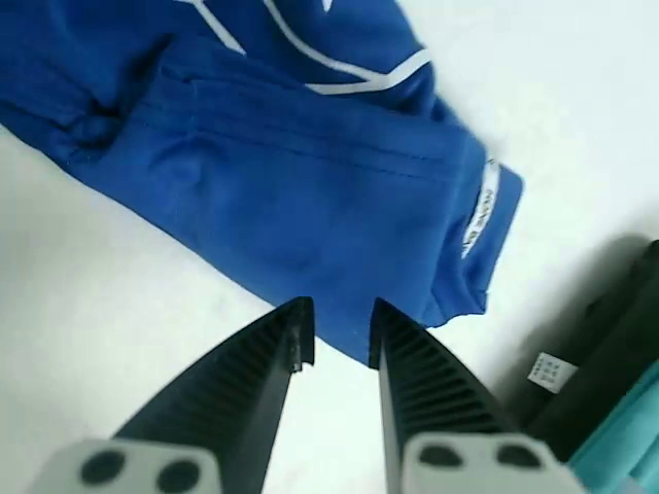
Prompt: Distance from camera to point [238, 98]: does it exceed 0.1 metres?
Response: yes

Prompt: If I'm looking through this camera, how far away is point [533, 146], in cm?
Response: 19.5 centimetres

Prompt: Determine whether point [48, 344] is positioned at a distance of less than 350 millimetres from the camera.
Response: yes

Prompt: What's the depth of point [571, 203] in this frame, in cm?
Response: 20.4 centimetres

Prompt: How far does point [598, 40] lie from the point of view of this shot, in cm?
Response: 18.7 centimetres

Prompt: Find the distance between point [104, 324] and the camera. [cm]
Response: 19.0 centimetres

